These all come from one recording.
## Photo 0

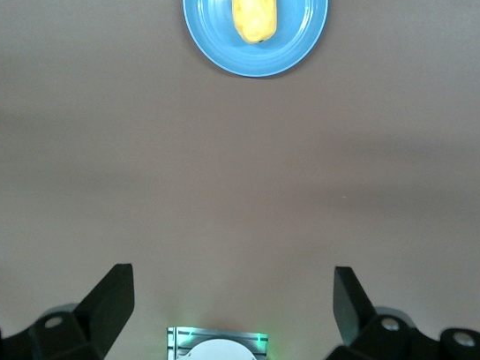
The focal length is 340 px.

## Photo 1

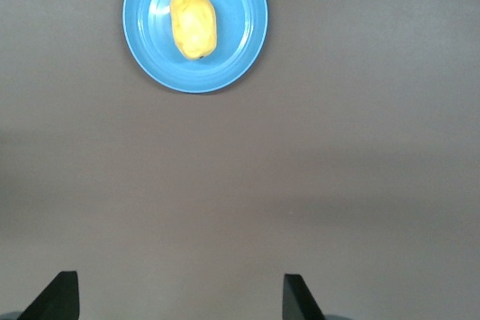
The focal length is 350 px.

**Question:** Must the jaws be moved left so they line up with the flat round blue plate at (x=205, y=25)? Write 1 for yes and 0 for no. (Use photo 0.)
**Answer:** 1

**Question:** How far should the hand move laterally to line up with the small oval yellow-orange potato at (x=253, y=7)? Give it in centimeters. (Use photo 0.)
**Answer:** Right 0.6 centimetres.

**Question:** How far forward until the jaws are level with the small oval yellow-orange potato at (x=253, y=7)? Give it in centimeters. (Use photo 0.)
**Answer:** Roughly 30.4 centimetres.

